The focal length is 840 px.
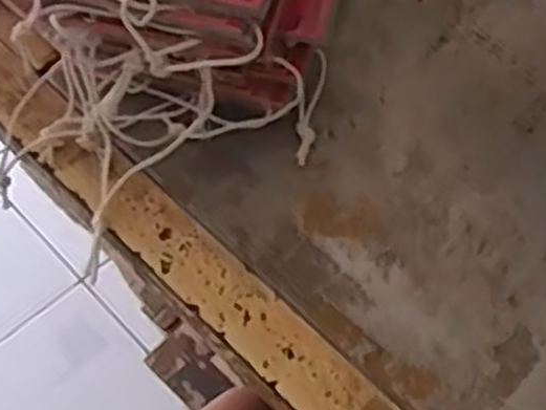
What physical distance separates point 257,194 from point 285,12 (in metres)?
0.10

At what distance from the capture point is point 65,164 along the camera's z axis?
0.46 meters

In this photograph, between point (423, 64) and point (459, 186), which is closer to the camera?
point (459, 186)

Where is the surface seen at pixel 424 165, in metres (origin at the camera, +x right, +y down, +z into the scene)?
(0.083, -0.022, 0.454)

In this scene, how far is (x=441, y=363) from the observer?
39.6 cm

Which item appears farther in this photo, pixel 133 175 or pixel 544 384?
pixel 133 175

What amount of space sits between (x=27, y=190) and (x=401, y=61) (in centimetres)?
111.1

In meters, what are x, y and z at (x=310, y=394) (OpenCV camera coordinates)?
(0.018, 0.089, 0.395)

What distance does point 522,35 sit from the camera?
50.2 cm

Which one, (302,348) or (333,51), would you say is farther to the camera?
(333,51)

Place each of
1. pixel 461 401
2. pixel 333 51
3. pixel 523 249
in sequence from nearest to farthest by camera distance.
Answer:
pixel 461 401 < pixel 523 249 < pixel 333 51

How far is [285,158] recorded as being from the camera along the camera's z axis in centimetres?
45.3

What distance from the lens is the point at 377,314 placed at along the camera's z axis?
41.0cm

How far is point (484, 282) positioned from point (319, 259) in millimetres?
84

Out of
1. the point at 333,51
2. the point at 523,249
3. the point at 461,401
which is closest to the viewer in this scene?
the point at 461,401

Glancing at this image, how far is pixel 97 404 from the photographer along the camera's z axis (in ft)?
4.41

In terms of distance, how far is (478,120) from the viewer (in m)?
0.47

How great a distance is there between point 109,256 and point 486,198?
1.09 meters

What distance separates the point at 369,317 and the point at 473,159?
11.1 cm

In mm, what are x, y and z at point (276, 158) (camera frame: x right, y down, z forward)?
(2, -25, 454)

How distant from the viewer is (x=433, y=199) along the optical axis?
0.44m

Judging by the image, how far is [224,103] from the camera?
438 millimetres

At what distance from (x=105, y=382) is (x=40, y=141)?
3.119ft
